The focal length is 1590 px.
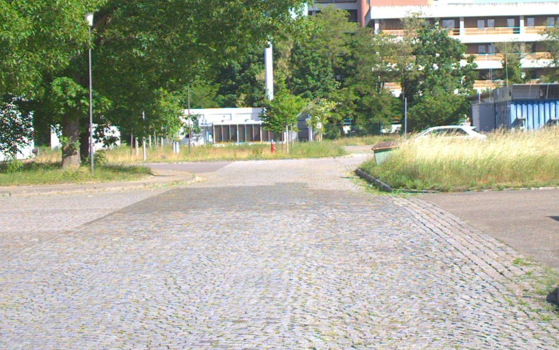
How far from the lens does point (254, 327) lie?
12328 millimetres

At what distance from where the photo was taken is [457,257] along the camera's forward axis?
19.6 metres

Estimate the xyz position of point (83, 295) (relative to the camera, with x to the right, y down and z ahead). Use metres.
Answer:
(-1.85, 1.13, 15.10)

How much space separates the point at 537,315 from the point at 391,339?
212 cm

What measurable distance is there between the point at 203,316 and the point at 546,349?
10.1 ft

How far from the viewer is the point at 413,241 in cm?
2191

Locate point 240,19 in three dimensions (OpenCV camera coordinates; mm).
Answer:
(-1298, -5085, 52324)

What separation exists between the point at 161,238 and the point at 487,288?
808 centimetres

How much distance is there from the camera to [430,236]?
2335cm

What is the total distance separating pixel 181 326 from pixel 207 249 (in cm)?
837

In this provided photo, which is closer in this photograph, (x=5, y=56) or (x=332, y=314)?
(x=332, y=314)

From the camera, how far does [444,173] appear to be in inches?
1563

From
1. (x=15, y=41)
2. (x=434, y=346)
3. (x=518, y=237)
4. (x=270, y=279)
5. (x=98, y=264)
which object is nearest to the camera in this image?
(x=434, y=346)

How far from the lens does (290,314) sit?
43.6 feet

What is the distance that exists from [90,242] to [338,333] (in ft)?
34.0

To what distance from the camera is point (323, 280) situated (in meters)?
16.2

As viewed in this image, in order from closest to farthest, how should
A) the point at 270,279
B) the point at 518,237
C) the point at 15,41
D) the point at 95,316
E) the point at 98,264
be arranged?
the point at 95,316
the point at 270,279
the point at 98,264
the point at 518,237
the point at 15,41

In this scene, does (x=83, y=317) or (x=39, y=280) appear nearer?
(x=83, y=317)

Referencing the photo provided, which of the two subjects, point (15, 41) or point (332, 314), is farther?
point (15, 41)

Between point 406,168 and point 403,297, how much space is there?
33.4 m

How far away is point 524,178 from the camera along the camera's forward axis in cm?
3818

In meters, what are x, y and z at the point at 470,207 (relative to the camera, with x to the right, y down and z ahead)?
(3.75, 0.64, 31.29)

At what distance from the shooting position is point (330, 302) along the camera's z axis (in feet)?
46.6
